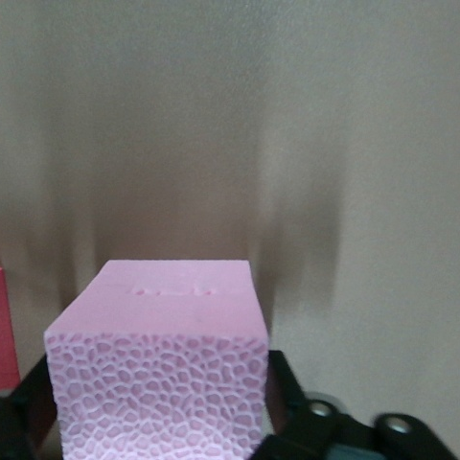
[request] What's the straight-line gap from fingertip to the small matte pink cube located at (157, 354)?
[reply] Roughly 65 millimeters
